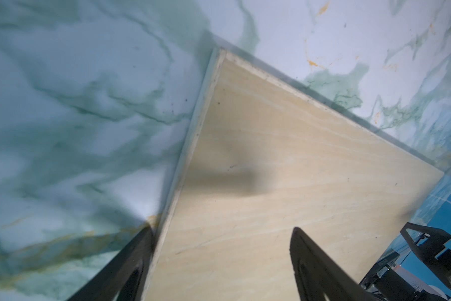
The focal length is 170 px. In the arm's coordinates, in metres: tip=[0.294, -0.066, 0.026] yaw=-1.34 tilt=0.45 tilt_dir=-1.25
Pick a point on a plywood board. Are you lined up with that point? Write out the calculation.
Plywood board: pixel (283, 166)
Spot straight below the gripper: (209, 219)
Error right in the image ≈ 0.053 m
Error up in the image ≈ 0.024 m
Image right, in the arm's axes = (cos(yaw), sin(yaw)) = (cos(-1.34), sin(-1.34)) = (0.229, -0.973)
Image up, in the arm's axes = (-sin(yaw), cos(yaw)) = (0.973, 0.229)
Move = error right * image right + error up * image up = 0.053 * (0.229, -0.973) + 0.024 * (0.973, 0.229) = (0.035, -0.046) m
Goal = tip + move = (0.294, -0.066) + (0.035, -0.046) = (0.329, -0.112) m
Distance to move = sqrt(0.035^2 + (-0.046)^2) = 0.058 m
Lined up (within 0.02 m)? 0.058 >= 0.02, so no
